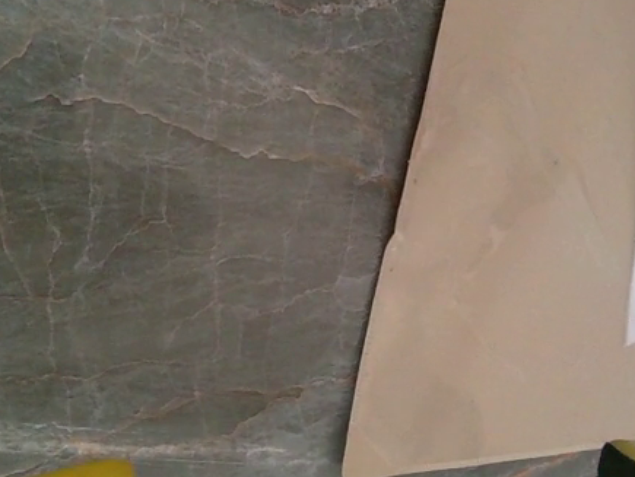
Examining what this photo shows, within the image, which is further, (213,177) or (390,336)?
(390,336)

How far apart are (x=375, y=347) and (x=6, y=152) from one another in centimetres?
13.1

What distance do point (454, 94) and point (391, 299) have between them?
3.00 inches

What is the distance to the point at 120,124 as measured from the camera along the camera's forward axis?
0.514 ft

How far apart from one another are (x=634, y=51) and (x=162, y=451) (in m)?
0.240

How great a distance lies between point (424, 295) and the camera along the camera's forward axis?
0.214 meters

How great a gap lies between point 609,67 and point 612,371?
14.8 centimetres

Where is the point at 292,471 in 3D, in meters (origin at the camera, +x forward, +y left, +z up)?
(0.206, 0.009, -0.085)

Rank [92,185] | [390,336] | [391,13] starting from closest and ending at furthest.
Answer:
[92,185] → [391,13] → [390,336]

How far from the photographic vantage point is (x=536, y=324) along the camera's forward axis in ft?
0.804

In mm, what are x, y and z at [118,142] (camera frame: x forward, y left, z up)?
(157, 53, 26)

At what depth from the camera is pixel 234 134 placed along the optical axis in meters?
0.170

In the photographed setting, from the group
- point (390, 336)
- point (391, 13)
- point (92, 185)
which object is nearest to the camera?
point (92, 185)

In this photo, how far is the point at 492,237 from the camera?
0.222 meters

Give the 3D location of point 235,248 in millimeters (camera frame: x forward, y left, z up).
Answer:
(178, 25, -3)

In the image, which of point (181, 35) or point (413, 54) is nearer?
point (181, 35)

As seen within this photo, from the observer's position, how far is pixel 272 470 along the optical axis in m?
0.202

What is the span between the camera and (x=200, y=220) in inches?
6.76

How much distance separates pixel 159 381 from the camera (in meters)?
0.177

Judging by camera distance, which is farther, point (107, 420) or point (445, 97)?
point (445, 97)

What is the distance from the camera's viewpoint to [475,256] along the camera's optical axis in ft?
0.723

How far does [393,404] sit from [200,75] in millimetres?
137

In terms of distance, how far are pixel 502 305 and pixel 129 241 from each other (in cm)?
14.9
